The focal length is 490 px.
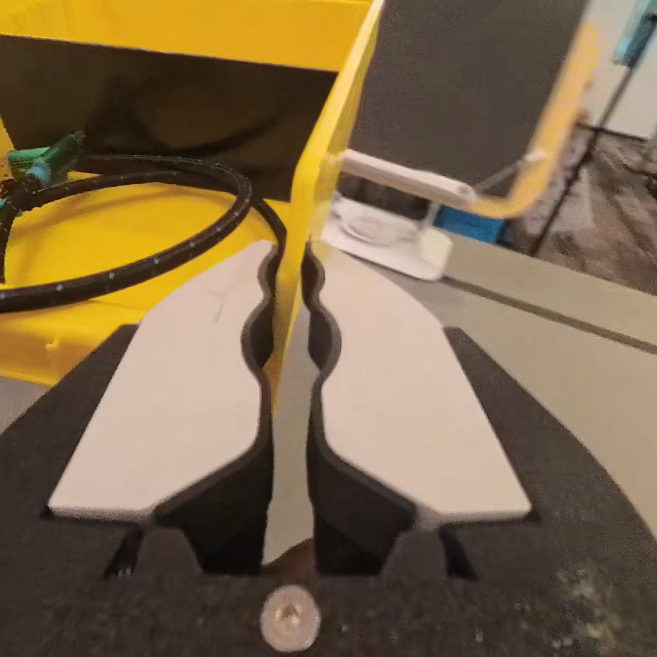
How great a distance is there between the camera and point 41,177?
215mm

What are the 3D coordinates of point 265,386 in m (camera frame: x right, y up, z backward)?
(-0.011, -0.009, -0.081)

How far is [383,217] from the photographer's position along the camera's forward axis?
2.410ft

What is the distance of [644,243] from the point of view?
303.0cm

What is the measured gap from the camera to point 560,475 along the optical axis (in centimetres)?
7.3

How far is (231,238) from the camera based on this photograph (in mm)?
233

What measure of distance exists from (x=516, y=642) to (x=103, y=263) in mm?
214

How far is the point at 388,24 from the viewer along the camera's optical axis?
0.54 metres

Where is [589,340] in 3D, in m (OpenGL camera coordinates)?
(0.298, -0.008, -0.593)

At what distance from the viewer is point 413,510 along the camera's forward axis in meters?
0.07

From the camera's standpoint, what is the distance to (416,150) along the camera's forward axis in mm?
528

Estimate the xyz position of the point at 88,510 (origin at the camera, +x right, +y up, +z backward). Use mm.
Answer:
(-32, -23, -63)

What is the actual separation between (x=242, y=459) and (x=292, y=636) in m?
0.02

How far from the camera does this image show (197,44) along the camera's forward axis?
31.7 centimetres
